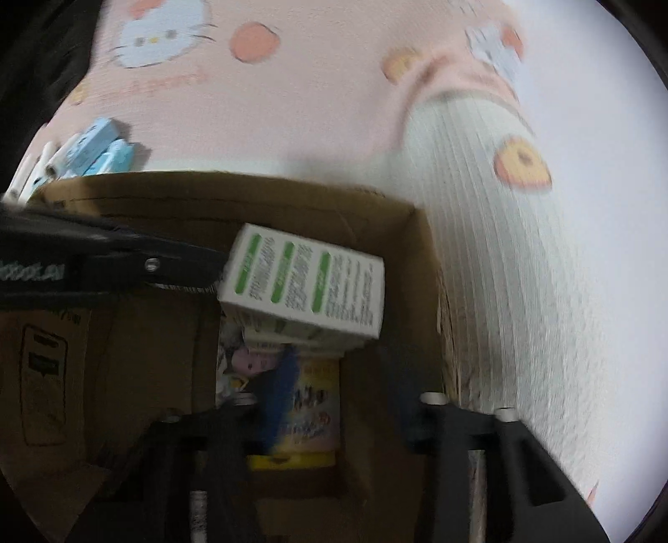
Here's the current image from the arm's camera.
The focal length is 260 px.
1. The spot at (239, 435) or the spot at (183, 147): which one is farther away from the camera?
the spot at (183, 147)
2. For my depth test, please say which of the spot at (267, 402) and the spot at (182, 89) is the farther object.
the spot at (182, 89)
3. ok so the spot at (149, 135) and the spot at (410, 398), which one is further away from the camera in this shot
the spot at (149, 135)
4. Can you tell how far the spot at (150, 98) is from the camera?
0.270 m
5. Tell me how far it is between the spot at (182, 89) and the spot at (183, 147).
0.130 m
